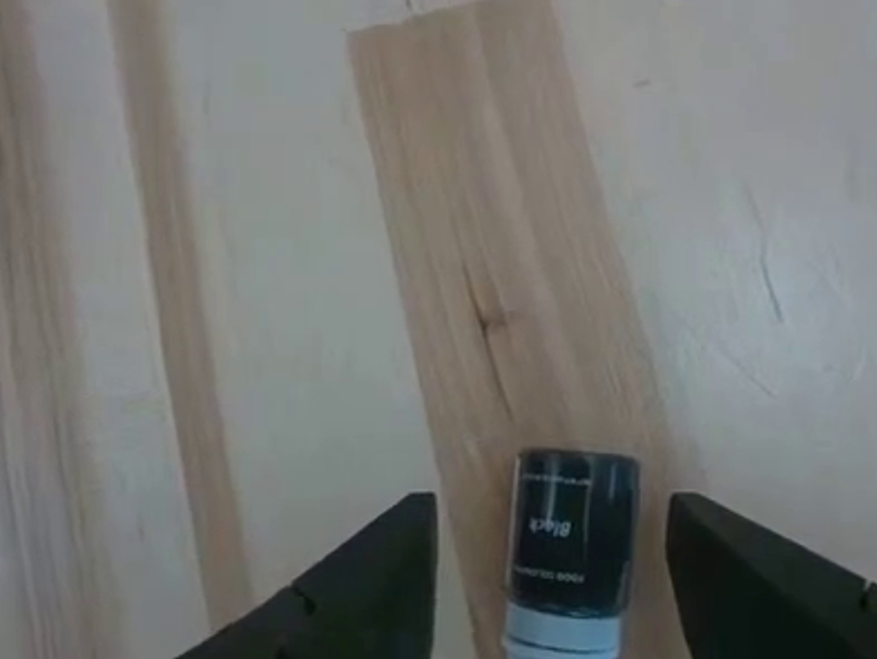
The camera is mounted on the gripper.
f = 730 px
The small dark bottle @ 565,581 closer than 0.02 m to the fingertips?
Yes.
